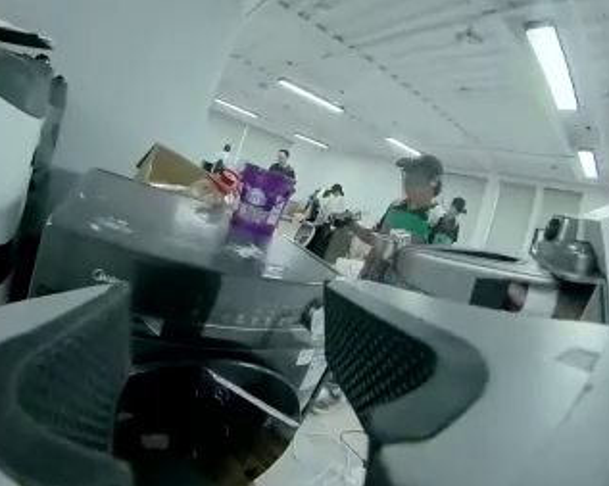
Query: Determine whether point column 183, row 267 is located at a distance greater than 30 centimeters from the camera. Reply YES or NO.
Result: YES
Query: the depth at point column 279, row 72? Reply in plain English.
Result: The depth is 370.9 centimeters.
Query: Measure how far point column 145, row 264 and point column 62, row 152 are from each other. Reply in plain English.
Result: About 141.8 centimeters apart.
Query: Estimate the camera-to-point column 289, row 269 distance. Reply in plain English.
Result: Approximately 57.8 centimeters.
